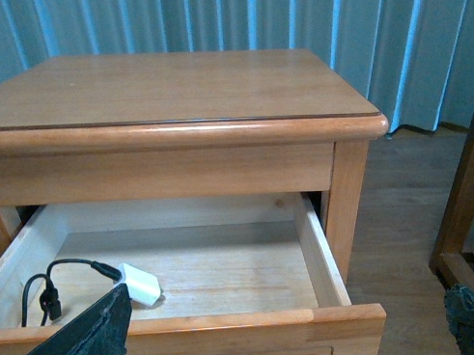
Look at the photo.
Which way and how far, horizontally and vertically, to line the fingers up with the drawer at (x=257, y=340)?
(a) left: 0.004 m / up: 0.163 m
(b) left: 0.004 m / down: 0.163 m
(b) left: 0.004 m / down: 0.163 m
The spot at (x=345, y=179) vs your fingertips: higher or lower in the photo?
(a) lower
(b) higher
(b) higher
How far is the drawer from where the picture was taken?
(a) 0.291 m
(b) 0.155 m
(a) 0.291 m
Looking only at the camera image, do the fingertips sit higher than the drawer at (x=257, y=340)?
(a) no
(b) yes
(b) yes
